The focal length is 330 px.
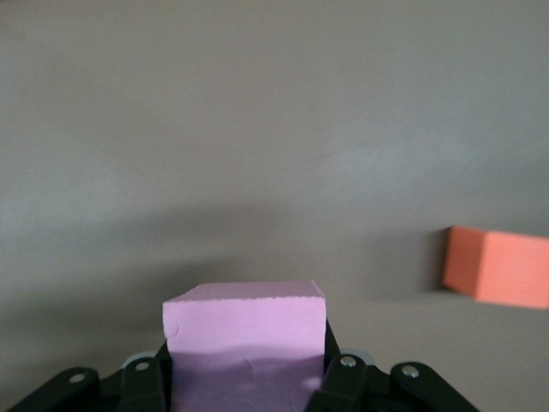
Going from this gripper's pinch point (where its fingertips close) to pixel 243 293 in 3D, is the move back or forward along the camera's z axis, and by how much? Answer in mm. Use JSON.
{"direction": "back", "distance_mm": 29}

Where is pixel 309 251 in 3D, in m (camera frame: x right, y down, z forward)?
(0.033, 0.045, 0.338)

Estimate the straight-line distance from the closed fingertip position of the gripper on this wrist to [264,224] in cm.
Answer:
17.9

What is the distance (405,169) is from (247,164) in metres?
0.159

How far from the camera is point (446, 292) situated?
33.7 cm

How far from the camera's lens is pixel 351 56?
0.330 metres

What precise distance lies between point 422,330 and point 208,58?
0.351 metres

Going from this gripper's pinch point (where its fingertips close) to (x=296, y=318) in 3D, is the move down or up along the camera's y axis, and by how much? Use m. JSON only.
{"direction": "up", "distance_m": 0.019}

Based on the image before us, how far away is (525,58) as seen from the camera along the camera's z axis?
328mm

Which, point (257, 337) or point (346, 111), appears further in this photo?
point (346, 111)

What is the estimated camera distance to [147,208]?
33.8 centimetres

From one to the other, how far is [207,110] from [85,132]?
12.7 cm

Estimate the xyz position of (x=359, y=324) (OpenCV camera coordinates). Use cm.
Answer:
(8.5, 12.1, 34.0)

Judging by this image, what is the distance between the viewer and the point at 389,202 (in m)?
0.335

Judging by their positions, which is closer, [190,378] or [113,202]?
[190,378]

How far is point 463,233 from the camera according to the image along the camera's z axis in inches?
12.18

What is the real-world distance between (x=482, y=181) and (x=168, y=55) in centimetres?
34.2

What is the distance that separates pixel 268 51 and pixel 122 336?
32.9 centimetres

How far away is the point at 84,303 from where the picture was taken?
0.342 metres

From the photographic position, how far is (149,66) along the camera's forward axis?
0.333 m

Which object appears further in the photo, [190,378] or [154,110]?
[154,110]

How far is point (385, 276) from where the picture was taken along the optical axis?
33.7 cm

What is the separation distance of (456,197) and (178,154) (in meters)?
0.285

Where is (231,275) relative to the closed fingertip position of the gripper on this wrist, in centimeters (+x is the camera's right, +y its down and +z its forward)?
(-3.6, 0.9, 17.6)

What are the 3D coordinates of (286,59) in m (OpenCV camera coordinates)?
(0.010, -0.148, 0.331)
